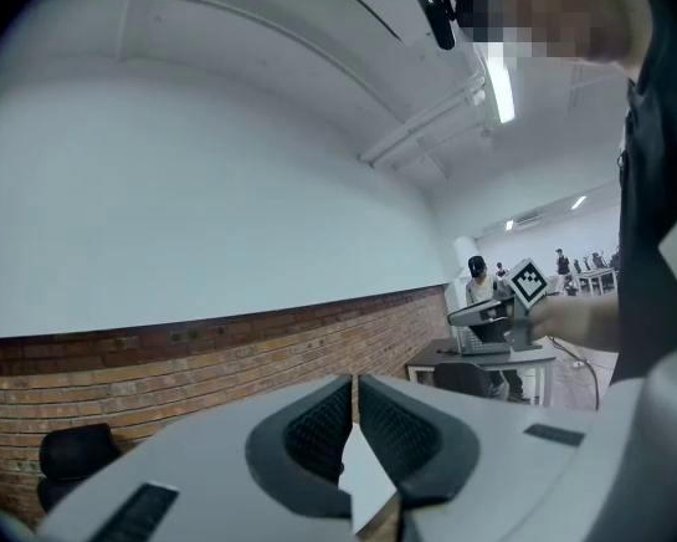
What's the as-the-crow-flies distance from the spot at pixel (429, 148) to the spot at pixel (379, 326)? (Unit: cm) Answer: About 237.5 cm apart.
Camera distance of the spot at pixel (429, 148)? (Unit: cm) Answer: Looks like 213.5 cm.
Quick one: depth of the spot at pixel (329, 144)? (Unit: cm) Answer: 149.2 cm.
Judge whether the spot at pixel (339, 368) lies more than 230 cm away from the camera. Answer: No
